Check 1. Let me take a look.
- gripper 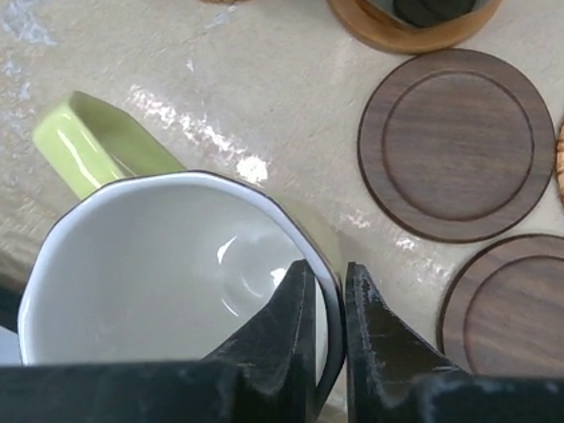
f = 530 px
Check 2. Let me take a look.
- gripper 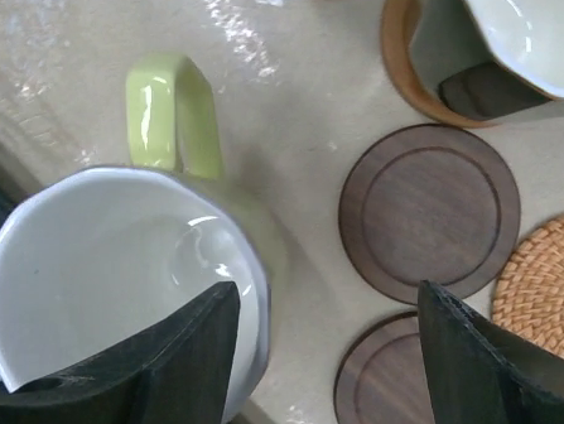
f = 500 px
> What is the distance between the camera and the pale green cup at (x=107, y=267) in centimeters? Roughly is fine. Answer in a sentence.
From where the picture was taken, the pale green cup at (x=107, y=267) is about 18 cm away.
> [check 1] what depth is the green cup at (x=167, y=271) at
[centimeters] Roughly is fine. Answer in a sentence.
The picture puts the green cup at (x=167, y=271) at a depth of 17 cm.
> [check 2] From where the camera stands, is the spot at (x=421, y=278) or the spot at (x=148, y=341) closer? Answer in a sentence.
Between the spot at (x=148, y=341) and the spot at (x=421, y=278), the nearer to the camera turns out to be the spot at (x=148, y=341).
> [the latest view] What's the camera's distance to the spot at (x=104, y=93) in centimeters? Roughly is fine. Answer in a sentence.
In camera coordinates, the spot at (x=104, y=93) has a depth of 25 cm.
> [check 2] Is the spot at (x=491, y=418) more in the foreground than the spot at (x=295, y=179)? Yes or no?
yes
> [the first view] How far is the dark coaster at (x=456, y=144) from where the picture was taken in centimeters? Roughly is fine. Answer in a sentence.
The distance from the camera to the dark coaster at (x=456, y=144) is 23 cm.
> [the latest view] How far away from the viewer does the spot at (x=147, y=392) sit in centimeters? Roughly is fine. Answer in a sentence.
The picture puts the spot at (x=147, y=392) at a depth of 8 cm.
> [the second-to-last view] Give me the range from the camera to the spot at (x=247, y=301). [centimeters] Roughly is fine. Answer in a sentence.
The spot at (x=247, y=301) has a depth from the camera of 18 cm.
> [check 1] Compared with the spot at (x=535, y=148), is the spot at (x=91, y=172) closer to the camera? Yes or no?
yes
